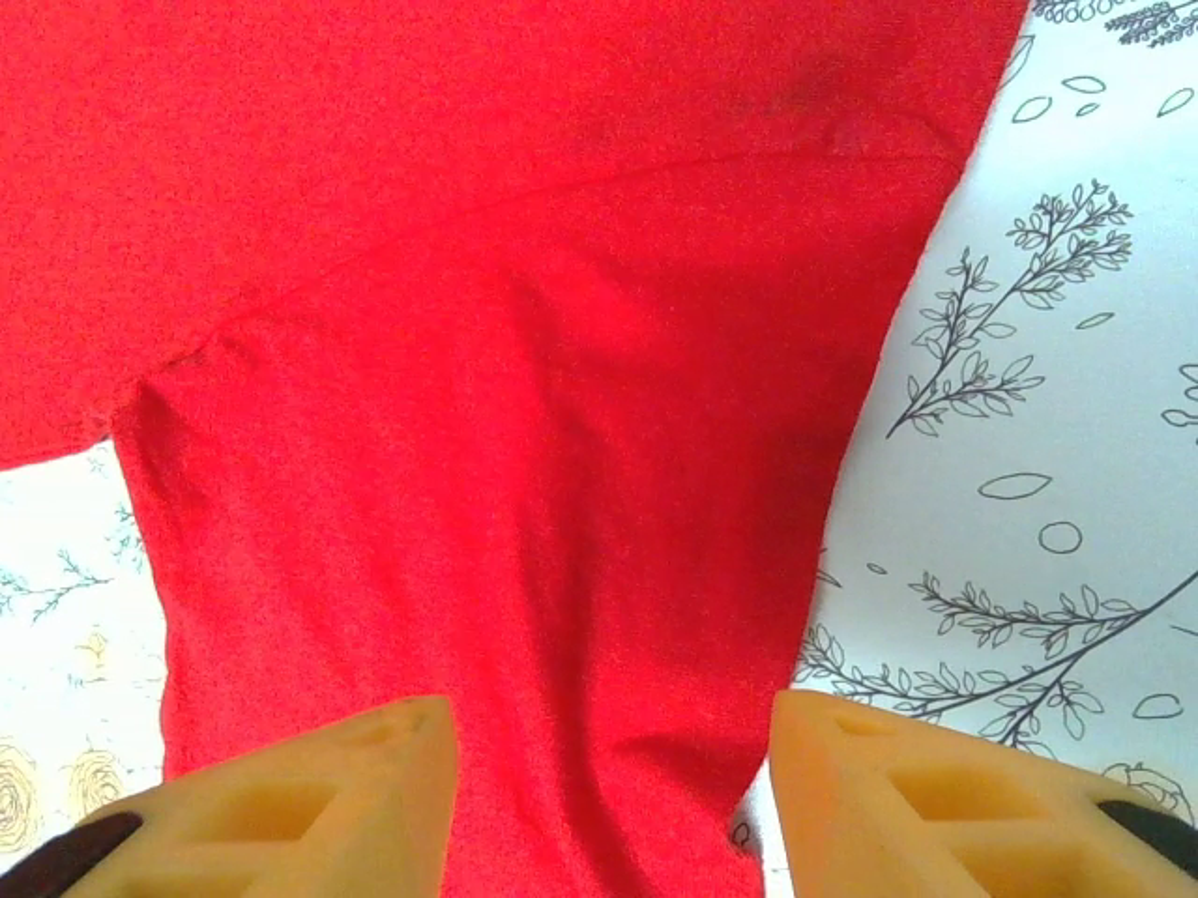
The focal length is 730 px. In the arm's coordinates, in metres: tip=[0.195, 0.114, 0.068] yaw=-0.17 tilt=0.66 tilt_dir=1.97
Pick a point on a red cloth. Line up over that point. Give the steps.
Red cloth: pixel (468, 317)
Where the gripper would land: (718, 654)
Gap right in the image ≈ -0.055 m
Gap up in the image ≈ 0.074 m
Image right, in the arm's axes = (cos(yaw), sin(yaw)) = (cos(-0.17), sin(-0.17)) = (0.986, -0.169)
Image up, in the arm's axes = (-sin(yaw), cos(yaw)) = (0.169, 0.986)
Move = gap right × image right + gap up × image up = -0.055 × (0.986, -0.169) + 0.074 × (0.169, 0.986) = (-0.042, 0.082) m
Target = tip + move = (0.195, 0.114) + (-0.042, 0.082) = (0.153, 0.196) m
Distance to move = √((-0.042)² + 0.082²) = 0.092 m
Already lined up (within 0.02 m)? 0.092 ≥ 0.02, so no
